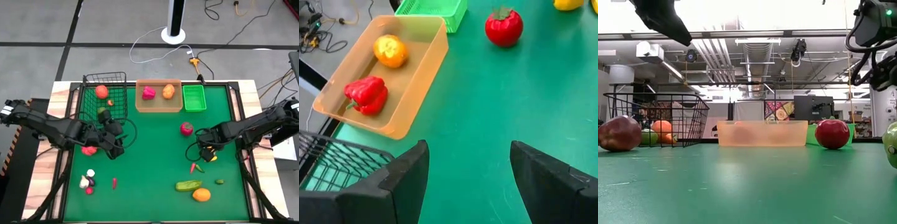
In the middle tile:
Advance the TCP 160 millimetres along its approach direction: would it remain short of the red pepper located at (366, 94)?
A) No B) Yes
B
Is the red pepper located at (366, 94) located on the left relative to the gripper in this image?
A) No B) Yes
B
